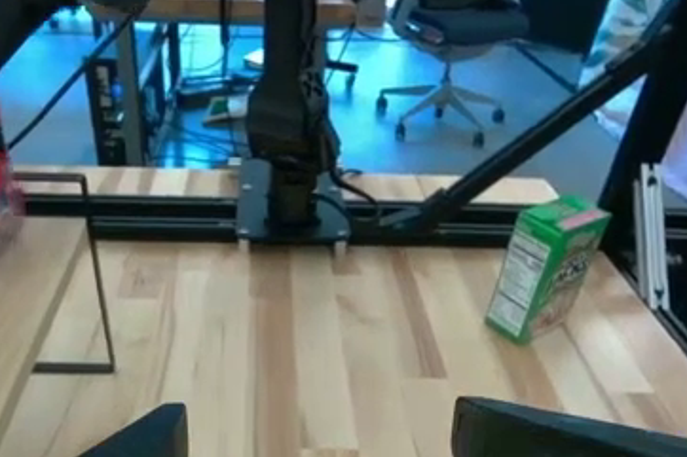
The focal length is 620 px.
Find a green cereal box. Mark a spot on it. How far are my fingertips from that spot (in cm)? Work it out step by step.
Where the fingertips would meet: pixel (319, 430), depth ≈ 11.0 cm
Green cereal box: pixel (557, 230), depth ≈ 50.9 cm
Ahead = object depth − fingertip depth = 50.9 − 11.0 = 39.9 cm
Right of the fingertips ≈ 23.5 cm
Down from the fingertips ≈ -9.6 cm
Straight-line distance = √(ahead² + right² + down²) = √(39.9² + 23.5² + (-9.6)²) = 47.3 cm
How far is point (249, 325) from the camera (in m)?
0.588
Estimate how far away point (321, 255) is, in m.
0.693
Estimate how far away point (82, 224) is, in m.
0.431
